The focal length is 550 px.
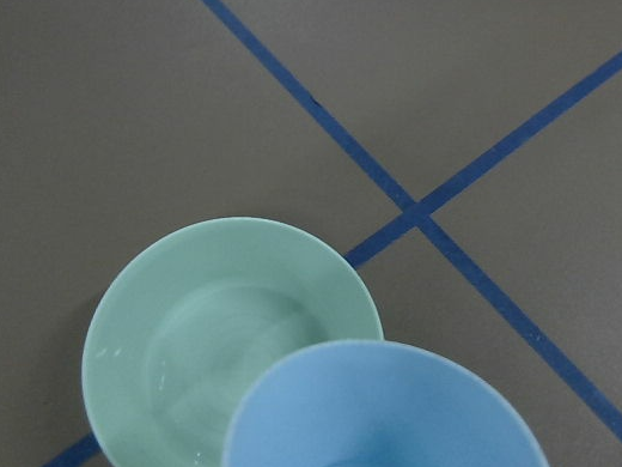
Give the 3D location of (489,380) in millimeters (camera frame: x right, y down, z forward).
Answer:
(87, 71, 267)

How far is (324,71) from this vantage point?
1.061 feet

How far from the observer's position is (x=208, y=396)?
249 millimetres

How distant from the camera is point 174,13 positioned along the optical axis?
1.083 ft

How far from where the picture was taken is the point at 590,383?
0.881ft

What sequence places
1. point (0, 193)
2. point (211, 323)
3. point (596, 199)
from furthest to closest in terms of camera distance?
point (596, 199)
point (0, 193)
point (211, 323)

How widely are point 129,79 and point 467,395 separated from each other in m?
0.251

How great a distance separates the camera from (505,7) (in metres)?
0.351

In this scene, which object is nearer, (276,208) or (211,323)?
(211,323)

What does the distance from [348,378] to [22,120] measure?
0.788 feet

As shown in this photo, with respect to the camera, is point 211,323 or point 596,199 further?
point 596,199

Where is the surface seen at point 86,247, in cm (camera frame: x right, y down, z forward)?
(-11.2, 0.7, 27.6)

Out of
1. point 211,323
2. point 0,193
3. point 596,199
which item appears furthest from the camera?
point 596,199

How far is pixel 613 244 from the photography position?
29.7cm

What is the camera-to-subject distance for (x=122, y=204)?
0.285 m

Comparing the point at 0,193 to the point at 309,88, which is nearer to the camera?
the point at 0,193

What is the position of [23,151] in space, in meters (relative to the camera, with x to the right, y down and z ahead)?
(-0.151, -0.043, 0.292)

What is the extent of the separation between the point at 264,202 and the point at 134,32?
132 millimetres

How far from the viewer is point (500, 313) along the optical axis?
279 mm

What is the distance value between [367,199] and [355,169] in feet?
0.062

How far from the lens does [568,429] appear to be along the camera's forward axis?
261 millimetres

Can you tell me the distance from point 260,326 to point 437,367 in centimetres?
12.1

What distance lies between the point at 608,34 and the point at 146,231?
0.309 metres
